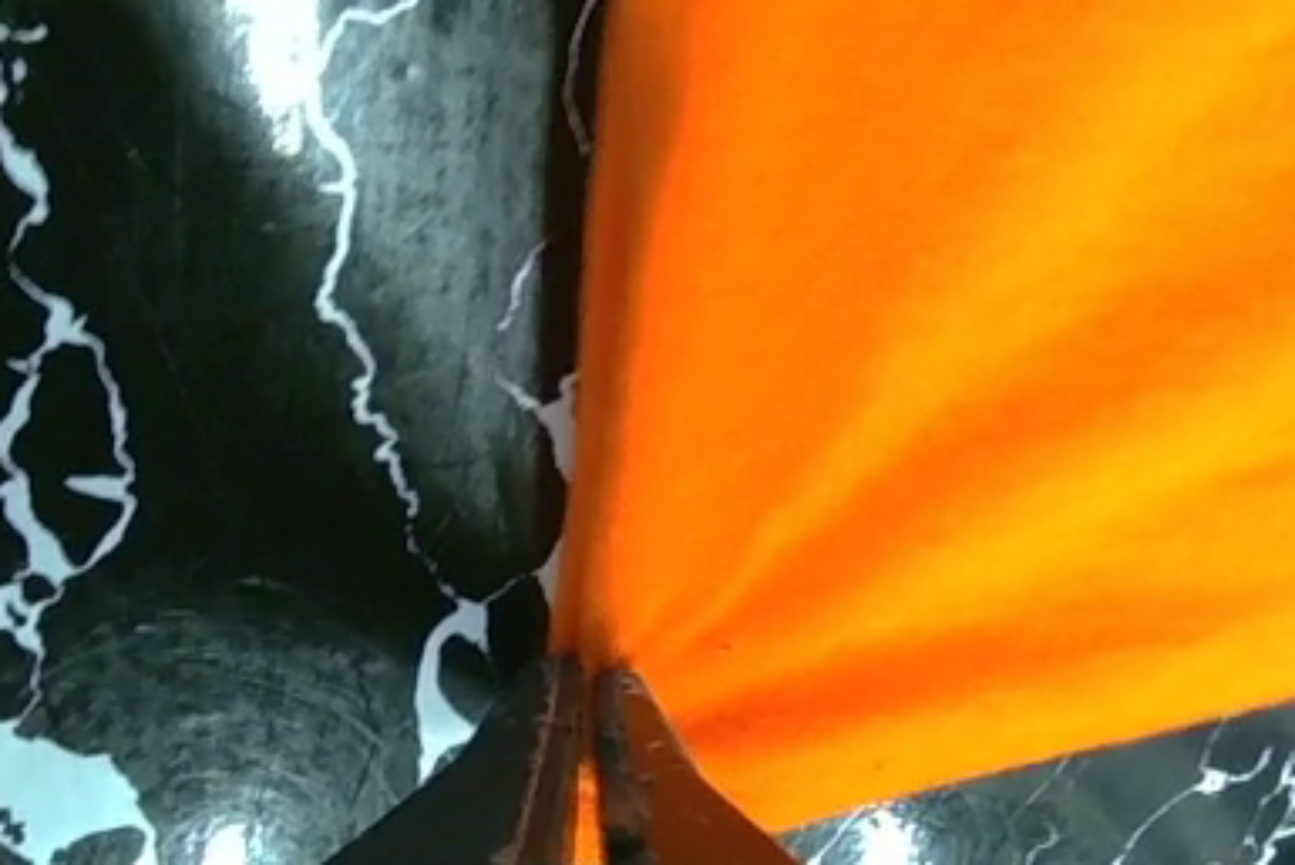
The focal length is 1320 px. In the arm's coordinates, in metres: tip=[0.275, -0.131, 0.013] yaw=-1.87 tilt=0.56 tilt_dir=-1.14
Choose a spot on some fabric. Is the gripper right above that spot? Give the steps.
Fabric: pixel (1128, 294)
Where the gripper would land: (583, 704)
Gap right in the image: about 0.072 m
Gap up in the image: about 0.039 m
Image right, in the arm's axes = (cos(yaw), sin(yaw)) = (cos(-1.87), sin(-1.87)) = (-0.295, -0.956)
Image up, in the arm's axes = (-sin(yaw), cos(yaw)) = (0.956, -0.295)
Move = gap right * image right + gap up * image up = 0.072 * (-0.295, -0.956) + 0.039 * (0.956, -0.295) = (0.016, -0.080) m
Goal = tip + move = (0.275, -0.131) + (0.016, -0.080) = (0.291, -0.211) m
Length of the move = sqrt(0.016^2 + (-0.080)^2) = 0.082 m
Lined up (within 0.02 m)? 0.082 >= 0.02, so no
